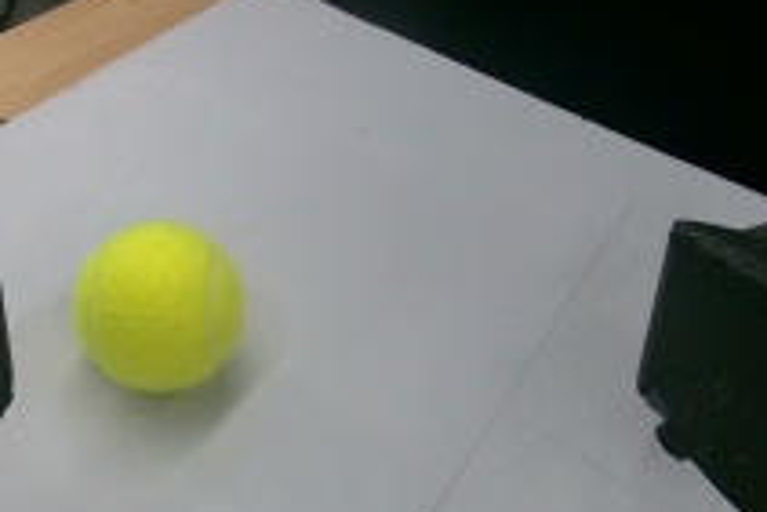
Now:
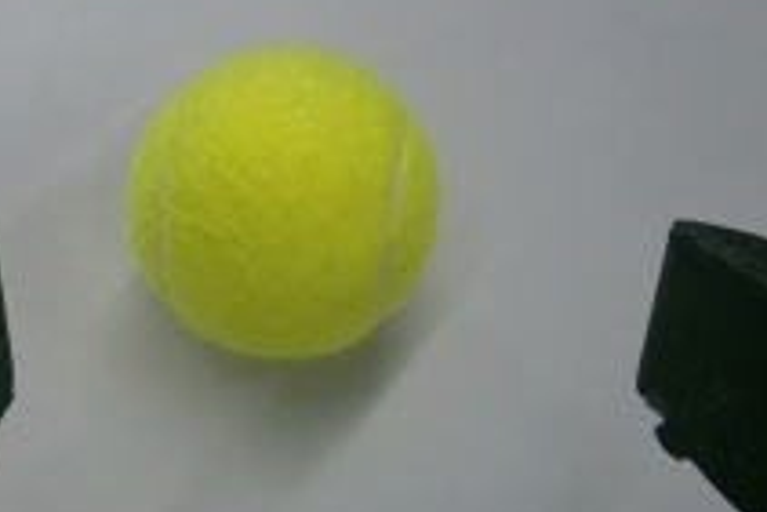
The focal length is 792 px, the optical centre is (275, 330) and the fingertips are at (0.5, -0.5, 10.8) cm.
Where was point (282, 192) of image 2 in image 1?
[150, 290]
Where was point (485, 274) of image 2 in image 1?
[291, 347]
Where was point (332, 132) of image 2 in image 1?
[176, 259]
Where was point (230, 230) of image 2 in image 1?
[126, 311]
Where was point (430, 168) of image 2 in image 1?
[235, 280]
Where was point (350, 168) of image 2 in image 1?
[185, 276]
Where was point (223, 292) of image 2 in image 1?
[124, 347]
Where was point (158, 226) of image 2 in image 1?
[89, 315]
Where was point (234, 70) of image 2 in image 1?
[126, 234]
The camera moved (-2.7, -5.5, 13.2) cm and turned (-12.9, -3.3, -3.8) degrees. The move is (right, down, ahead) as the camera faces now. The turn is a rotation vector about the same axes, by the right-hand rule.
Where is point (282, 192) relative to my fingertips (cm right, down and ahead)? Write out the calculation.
In image 1: (150, 290)
Lens distortion: small
With the camera's turn undone = (150, 290) rotated by (12.9, 3.3, 3.8) degrees = (202, 100)
Disparity in y = 100 - 192 = -92 px
Pixels from centre = 100 - 330 = -230 px
Depth = (focal length * move down - pixels from centre * move ahead) / disparity = (792 * (-5.5) - (-230) * 13.2) / (-92) = (-4356 - (-3036)) / (-92) = -1320 / (-92) = 14.3 cm
Right of the camera = (x - centre x) * depth / focal length = (282 - 275) * 14.3 / 792 = 0.1 cm
Down from the camera = (y - centre y) * depth / focal length = (192 - 330) * 14.3 / 792 = -2.5 cm
From the fingertips = (right, down, depth) - fingertips = (0.1, -2.5, 14.3) - (0.5, -0.5, 10.8) = (-0.4, -2.0, 3.5) cm
Would closing now pinch that exact spot? no
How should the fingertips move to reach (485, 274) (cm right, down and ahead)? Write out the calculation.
In image 1: (291, 347)
Lens distortion: small
With the camera's turn undone = (291, 347) rotated by (12.9, 3.3, 3.8) degrees = (343, 169)
Disparity in x = 343 - 485 = -142 px
Pixels from centre = 343 - 275 = 68 px
Depth = (focal length * move right - pixels from centre * move ahead) / disparity = (792 * (-2.7) - 68 * 13.2) / (-142) = (-2138.4 - 897.6) / (-142) = -3036 / (-142) = 21.4 cm
Right of the camera = (x - centre x) * depth / focal length = (485 - 275) * 21.4 / 792 = 5.7 cm
Down from the camera = (y - centre y) * depth / focal length = (274 - 330) * 21.4 / 792 = -1.5 cm
From the fingertips = (right, down, depth) - fingertips = (5.7, -1.5, 21.4) - (0.5, -0.5, 10.8) = (5.2, -1.0, 10.6) cm
Would closing now pinch that exact spot? no
